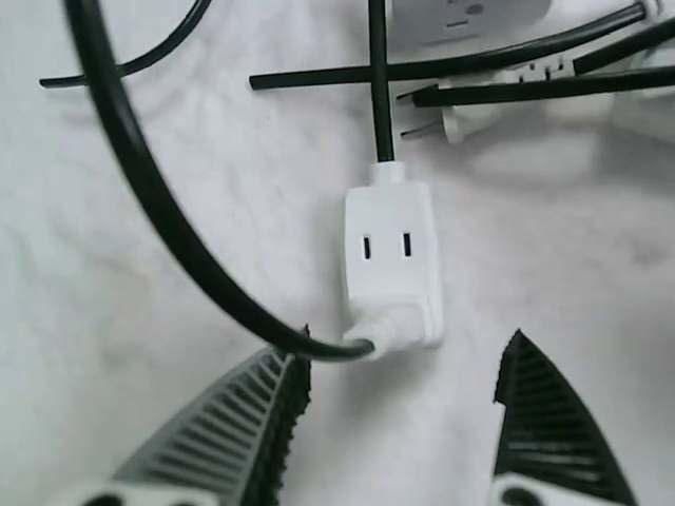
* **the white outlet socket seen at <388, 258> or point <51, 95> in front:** The white outlet socket seen at <388, 258>.
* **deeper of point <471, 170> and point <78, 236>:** Point <78, 236>.
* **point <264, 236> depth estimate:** 176 mm.
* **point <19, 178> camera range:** 212 mm.
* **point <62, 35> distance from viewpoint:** 211 mm.
